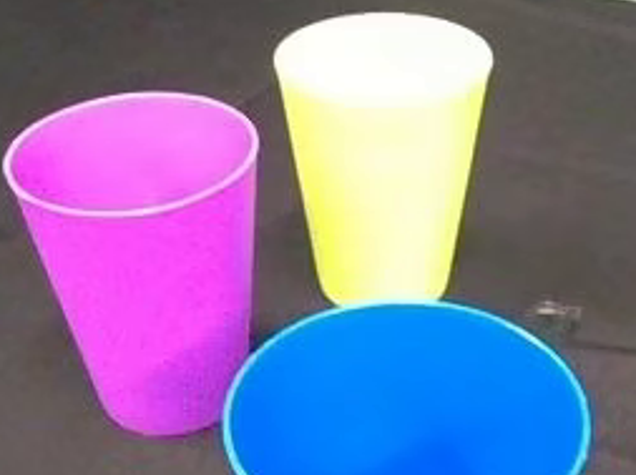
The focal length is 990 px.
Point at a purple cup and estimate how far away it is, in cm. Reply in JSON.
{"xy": [139, 272], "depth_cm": 23.7}
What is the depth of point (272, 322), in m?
0.324
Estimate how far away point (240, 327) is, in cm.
27.5
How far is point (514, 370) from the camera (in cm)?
19.3
